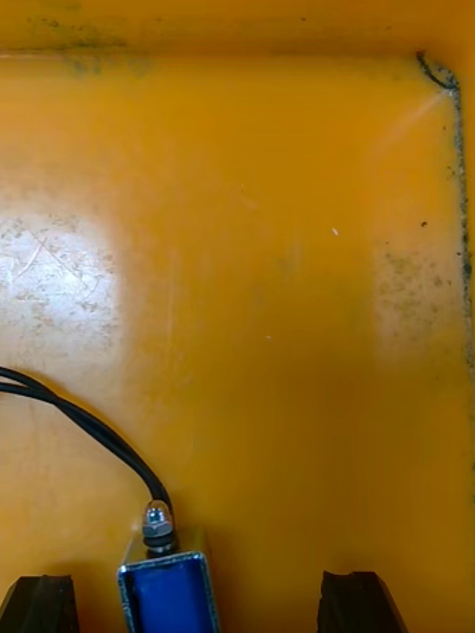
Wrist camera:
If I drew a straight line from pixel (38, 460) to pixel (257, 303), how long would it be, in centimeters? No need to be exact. ~5 centimeters.
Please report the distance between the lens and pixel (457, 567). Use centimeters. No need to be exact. ~12 centimeters.
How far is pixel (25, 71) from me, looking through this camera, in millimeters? ~109 millimeters.
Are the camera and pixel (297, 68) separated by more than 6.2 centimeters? Yep.
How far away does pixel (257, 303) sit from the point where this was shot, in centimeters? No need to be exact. ~11 centimeters.
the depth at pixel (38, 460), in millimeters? ~104 millimeters.
